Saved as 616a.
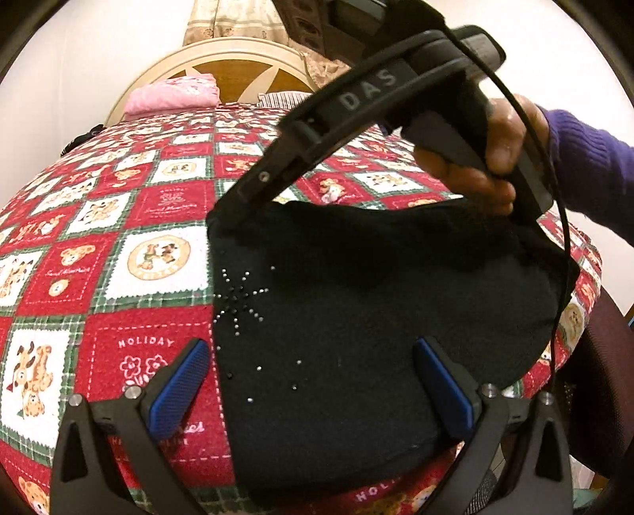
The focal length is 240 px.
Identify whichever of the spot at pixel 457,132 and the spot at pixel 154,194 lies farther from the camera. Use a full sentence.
Given the spot at pixel 457,132 and the spot at pixel 154,194, the farther one from the lens is the spot at pixel 154,194.
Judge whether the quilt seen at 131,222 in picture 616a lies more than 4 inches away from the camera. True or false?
True
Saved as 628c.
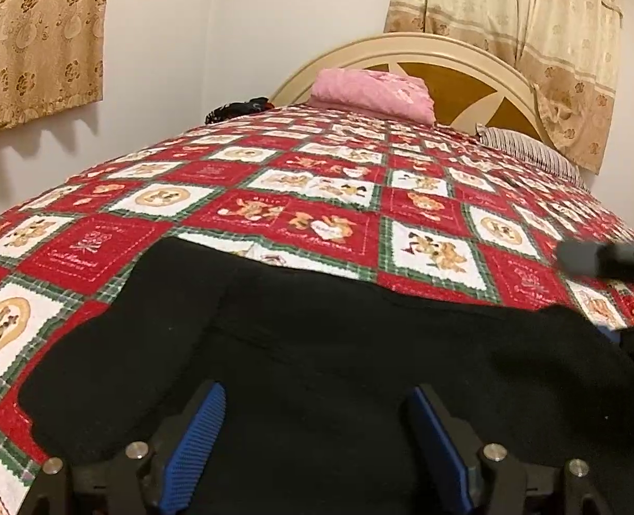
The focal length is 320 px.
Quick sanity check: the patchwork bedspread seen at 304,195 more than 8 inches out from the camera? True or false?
True
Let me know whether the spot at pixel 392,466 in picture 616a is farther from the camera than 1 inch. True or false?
True
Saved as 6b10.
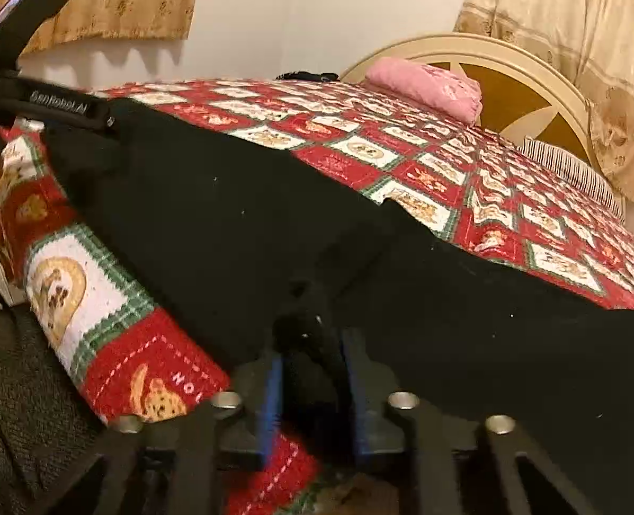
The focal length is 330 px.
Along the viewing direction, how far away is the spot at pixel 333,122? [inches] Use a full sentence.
The spot at pixel 333,122 lies at roughly 19.2 inches from the camera.
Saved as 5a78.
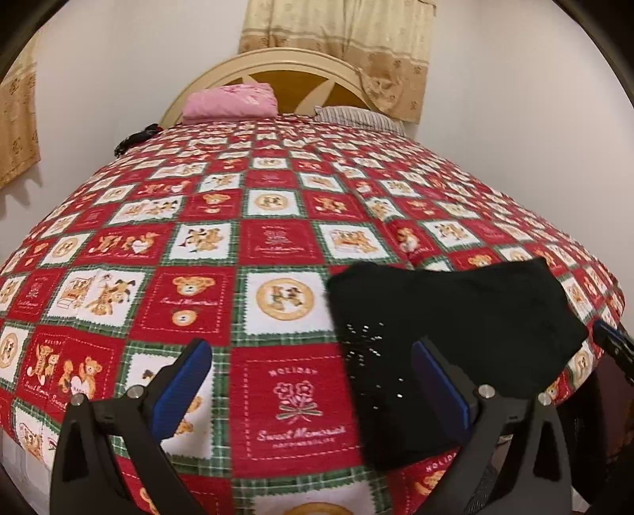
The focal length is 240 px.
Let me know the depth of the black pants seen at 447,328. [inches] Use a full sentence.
The camera is separated from the black pants seen at 447,328 by 6.4 inches.
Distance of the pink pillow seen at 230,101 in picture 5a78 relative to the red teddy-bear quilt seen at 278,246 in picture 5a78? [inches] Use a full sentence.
The red teddy-bear quilt seen at 278,246 in picture 5a78 and the pink pillow seen at 230,101 in picture 5a78 sit about 50.0 inches from each other.
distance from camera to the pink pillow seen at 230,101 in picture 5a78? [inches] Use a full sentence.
Measured from the camera, the pink pillow seen at 230,101 in picture 5a78 is 41.7 inches away.
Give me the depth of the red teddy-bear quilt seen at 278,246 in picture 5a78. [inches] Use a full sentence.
Looking through the camera, the red teddy-bear quilt seen at 278,246 in picture 5a78 is about 10.7 inches away.
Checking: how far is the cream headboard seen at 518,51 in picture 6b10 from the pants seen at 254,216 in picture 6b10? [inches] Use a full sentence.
The direct distance between the cream headboard seen at 518,51 in picture 6b10 and the pants seen at 254,216 in picture 6b10 works out to 73.0 inches.
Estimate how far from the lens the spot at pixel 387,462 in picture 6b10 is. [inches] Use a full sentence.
The photo places the spot at pixel 387,462 in picture 6b10 at a depth of 2.3 inches.
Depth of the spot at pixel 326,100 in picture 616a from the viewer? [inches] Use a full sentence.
The z-distance from the camera to the spot at pixel 326,100 in picture 616a is 2.6 inches.
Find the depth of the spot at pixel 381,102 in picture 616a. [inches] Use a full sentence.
The z-distance from the camera to the spot at pixel 381,102 in picture 616a is 2.5 inches.
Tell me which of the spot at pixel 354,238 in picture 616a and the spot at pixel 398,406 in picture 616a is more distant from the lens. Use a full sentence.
Of the two, the spot at pixel 354,238 in picture 616a and the spot at pixel 398,406 in picture 616a, the farther is the spot at pixel 354,238 in picture 616a.
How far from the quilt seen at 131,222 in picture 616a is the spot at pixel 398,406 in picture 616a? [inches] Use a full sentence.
The vector from the spot at pixel 398,406 in picture 616a to the quilt seen at 131,222 in picture 616a has a length of 9.5 inches.
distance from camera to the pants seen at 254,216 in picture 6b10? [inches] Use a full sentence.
Measured from the camera, the pants seen at 254,216 in picture 6b10 is 7.0 inches away.
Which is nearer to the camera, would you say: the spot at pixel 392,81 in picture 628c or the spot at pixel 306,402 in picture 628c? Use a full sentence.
Between the spot at pixel 392,81 in picture 628c and the spot at pixel 306,402 in picture 628c, the one that comes first in depth is the spot at pixel 306,402 in picture 628c.
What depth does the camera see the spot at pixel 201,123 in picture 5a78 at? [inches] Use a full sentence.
The spot at pixel 201,123 in picture 5a78 lies at roughly 41.8 inches from the camera.
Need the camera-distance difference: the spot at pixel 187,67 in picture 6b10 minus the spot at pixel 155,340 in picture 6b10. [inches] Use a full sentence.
Seen from the camera, the spot at pixel 187,67 in picture 6b10 lies further off than the spot at pixel 155,340 in picture 6b10 by about 50.7 inches.
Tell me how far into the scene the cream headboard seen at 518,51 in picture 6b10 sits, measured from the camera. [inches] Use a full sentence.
Measured from the camera, the cream headboard seen at 518,51 in picture 6b10 is 48.1 inches away.
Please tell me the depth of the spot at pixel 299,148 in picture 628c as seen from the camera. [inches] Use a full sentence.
Measured from the camera, the spot at pixel 299,148 in picture 628c is 19.5 inches away.
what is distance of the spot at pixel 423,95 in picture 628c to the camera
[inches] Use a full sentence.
The distance between the lens and the spot at pixel 423,95 in picture 628c is 50.3 inches.
